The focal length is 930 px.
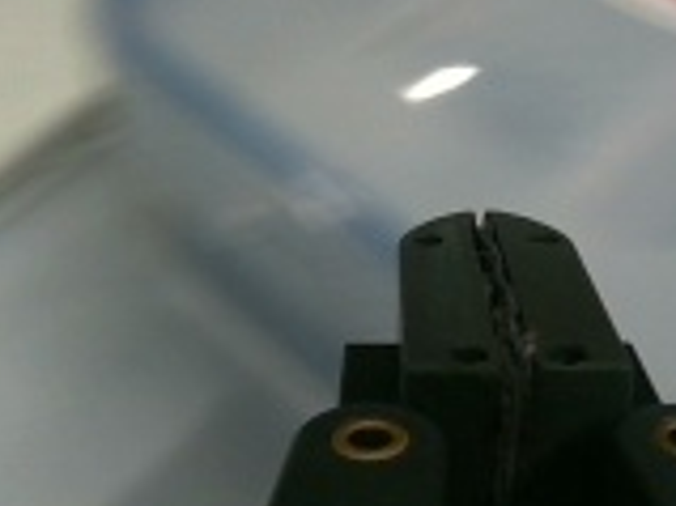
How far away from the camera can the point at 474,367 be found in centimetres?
7.9

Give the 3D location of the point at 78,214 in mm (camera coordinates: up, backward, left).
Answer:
(8, -209, 57)

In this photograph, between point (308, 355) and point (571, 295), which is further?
point (308, 355)

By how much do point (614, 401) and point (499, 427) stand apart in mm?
10

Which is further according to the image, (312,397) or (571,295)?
(312,397)

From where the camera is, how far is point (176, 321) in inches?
7.70

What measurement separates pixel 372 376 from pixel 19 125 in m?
0.147

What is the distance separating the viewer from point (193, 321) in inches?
7.71

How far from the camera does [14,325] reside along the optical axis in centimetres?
19.3

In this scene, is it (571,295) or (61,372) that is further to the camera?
(61,372)

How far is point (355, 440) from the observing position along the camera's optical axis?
0.074 m

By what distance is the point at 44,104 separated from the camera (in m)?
0.212

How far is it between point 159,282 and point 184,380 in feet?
0.079

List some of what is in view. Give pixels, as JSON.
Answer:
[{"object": "container lid", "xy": [597, 53]}]

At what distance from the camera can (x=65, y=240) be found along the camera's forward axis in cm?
20.5

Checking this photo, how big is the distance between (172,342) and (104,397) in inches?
0.69

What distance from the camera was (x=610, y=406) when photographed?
78 mm

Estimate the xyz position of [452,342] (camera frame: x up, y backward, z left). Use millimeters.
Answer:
(-8, -84, -11)
